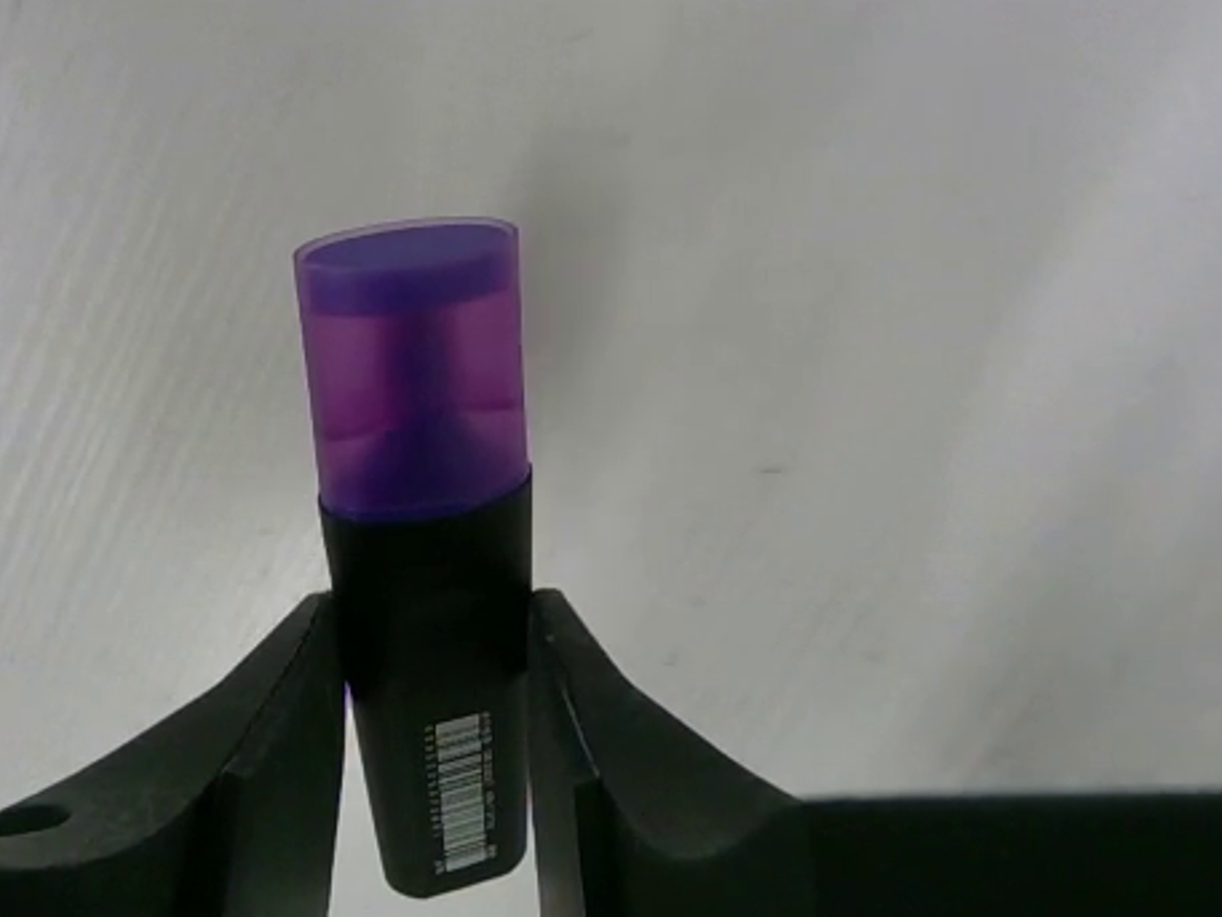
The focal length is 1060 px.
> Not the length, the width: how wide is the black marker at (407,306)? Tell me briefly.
Somewhere near 2.5cm.
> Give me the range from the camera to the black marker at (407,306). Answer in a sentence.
The black marker at (407,306) sits about 11.6cm away.
